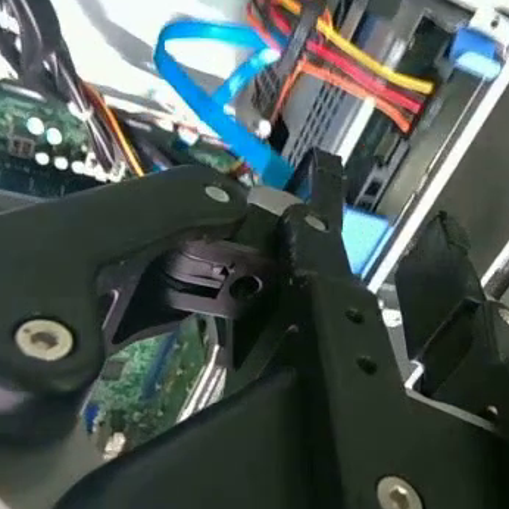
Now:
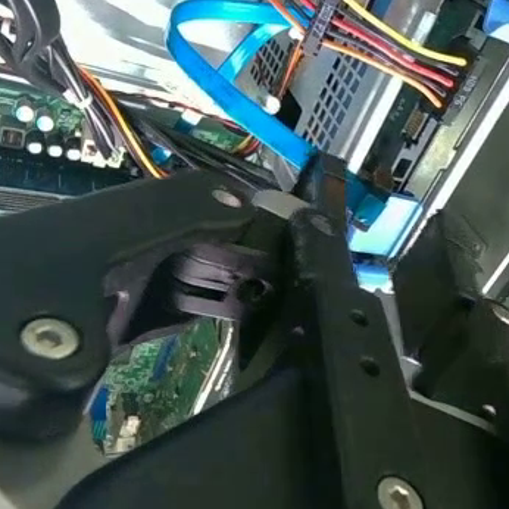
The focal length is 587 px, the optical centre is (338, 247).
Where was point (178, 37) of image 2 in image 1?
[165, 54]
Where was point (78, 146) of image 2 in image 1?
[82, 159]
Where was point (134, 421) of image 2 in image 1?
[120, 439]
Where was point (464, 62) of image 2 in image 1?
[429, 87]
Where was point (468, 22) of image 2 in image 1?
[436, 52]
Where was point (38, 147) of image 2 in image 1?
[46, 158]
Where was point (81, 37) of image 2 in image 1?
[95, 59]
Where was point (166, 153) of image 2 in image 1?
[163, 169]
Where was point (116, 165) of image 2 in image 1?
[117, 180]
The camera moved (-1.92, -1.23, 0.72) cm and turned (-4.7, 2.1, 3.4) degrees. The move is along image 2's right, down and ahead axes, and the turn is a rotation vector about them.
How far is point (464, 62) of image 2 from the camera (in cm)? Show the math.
Same point in image 1: (429, 87)
Lens distortion: small
With the camera's turn undone = (429, 87) rotated by (4.7, -2.1, -3.4) degrees = (398, 30)
Parallax in x = 398 - 464 = -66 px
Pixels from centre = 398 - 338 = 60 px
Depth = (focal length × move right - pixels from centre × move ahead) / parallax = (587 × (-1.92) - 60 × 0.72) / (-66) = (-1127.04 - 43.2) / (-66) = -1170.24 / (-66) = 17.7 cm
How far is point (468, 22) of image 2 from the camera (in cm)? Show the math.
Same point in image 1: (436, 52)
Lens distortion: small
With the camera's turn undone = (436, 52) rotated by (4.7, -2.1, -3.4) degrees = (403, -7)
Parallax in x = 403 - 468 = -65 px
Pixels from centre = 403 - 338 = 65 px
Depth = (focal length × move right - pixels from centre × move ahead) / parallax = (587 × (-1.92) - 65 × 0.72) / (-65) = (-1127.04 - 46.8) / (-65) = -1173.84 / (-65) = 18.1 cm
